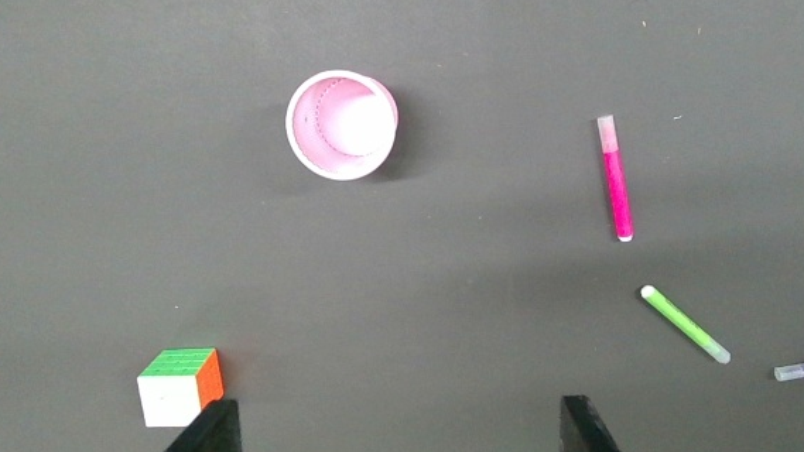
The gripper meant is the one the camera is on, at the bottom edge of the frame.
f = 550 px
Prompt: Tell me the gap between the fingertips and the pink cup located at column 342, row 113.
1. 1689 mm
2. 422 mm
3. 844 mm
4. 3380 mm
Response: 2

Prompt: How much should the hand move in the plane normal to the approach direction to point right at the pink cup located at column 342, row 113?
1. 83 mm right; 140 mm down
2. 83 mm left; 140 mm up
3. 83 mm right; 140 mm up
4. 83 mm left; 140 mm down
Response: 2

